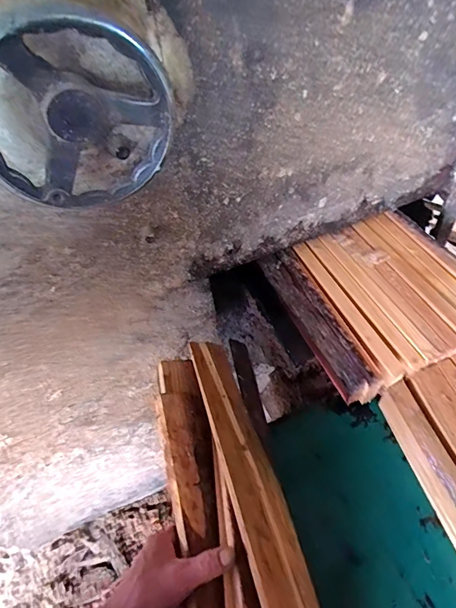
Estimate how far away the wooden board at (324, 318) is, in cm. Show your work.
Endpoints: (273, 254), (369, 401)
Physical size ≈ 27.0 cm
Apparent size = √((369 - 273)² + (401 - 254)²) = 176 px
Focal length ≈ 390 px
Distance = focal length × physical size / apparent size = 390 × 27.0 / 176 = 59.8 cm
